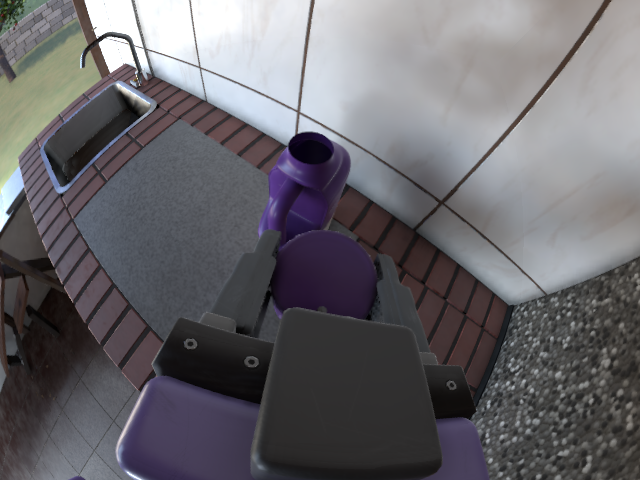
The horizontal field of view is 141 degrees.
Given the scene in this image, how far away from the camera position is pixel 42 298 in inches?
39.49

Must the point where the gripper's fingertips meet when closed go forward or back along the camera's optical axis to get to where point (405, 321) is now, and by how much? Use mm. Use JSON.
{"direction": "back", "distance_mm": 55}

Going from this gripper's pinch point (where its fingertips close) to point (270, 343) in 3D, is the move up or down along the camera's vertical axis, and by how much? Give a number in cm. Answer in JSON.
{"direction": "down", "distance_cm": 1.6}

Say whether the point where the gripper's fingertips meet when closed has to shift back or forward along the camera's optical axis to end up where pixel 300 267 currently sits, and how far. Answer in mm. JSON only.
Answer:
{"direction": "back", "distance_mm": 27}

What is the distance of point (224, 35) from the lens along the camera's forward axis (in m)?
0.405

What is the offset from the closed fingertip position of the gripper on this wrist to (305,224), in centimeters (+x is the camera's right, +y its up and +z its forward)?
(-2.4, 3.5, 21.4)

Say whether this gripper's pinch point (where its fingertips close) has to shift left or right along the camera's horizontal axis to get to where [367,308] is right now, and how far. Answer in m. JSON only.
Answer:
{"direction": "right", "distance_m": 0.021}

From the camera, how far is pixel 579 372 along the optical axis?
8.50 inches

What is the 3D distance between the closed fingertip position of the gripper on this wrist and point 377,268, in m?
0.033

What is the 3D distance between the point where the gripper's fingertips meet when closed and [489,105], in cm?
30.9

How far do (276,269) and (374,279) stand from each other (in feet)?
0.167

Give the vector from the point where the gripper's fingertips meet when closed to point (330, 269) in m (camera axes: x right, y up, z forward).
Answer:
(0.002, -0.002, -0.025)

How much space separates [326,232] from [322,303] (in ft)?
0.126

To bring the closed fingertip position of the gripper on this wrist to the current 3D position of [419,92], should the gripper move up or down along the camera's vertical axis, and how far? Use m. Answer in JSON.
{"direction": "up", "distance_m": 0.226}

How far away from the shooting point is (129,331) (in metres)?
0.381

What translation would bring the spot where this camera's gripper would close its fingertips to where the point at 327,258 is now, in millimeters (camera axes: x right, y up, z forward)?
(1, 4, -23)

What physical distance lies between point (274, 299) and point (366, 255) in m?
0.054

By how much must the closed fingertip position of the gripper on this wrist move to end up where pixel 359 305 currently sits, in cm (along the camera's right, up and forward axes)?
(1.7, -2.0, -3.1)

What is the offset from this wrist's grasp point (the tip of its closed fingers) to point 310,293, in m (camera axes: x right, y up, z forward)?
(-0.008, -0.013, -0.032)

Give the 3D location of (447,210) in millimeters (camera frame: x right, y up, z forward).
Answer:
(244, 56, 453)
